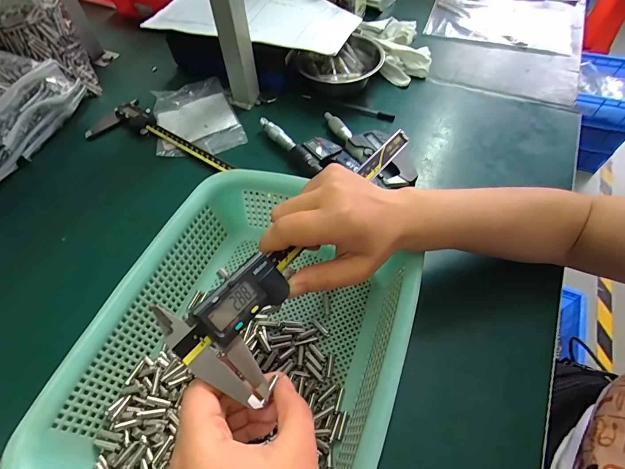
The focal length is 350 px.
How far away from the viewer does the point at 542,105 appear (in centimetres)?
50.7

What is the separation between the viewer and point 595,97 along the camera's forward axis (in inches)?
53.74

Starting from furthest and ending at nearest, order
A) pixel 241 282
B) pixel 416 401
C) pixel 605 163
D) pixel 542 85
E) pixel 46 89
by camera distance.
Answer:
pixel 605 163, pixel 542 85, pixel 46 89, pixel 416 401, pixel 241 282

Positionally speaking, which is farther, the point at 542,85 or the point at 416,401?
the point at 542,85

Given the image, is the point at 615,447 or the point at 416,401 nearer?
the point at 615,447

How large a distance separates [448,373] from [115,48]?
0.73m

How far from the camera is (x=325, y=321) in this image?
332 millimetres

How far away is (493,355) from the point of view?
31.3cm

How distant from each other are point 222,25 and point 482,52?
1.480 feet

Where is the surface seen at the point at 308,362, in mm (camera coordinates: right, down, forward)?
(-4, 112, 308)

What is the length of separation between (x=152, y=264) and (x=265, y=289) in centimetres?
13.2

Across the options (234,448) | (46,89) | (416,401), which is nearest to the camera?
(234,448)

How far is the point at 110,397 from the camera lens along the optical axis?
0.28m

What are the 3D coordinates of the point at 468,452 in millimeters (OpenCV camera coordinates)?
(125, 174, 281)

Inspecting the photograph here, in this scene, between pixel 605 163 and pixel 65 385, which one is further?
pixel 605 163

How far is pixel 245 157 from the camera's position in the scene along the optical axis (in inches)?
18.62

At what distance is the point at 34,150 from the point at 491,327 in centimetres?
61.5

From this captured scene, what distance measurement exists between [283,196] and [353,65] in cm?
30.1

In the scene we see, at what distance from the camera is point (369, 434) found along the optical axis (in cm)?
22.4

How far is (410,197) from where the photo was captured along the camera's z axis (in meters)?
0.27

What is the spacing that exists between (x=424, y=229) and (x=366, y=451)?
15.5 cm

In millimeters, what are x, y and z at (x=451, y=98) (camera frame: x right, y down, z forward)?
(215, -211, 543)

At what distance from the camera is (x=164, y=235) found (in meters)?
0.31
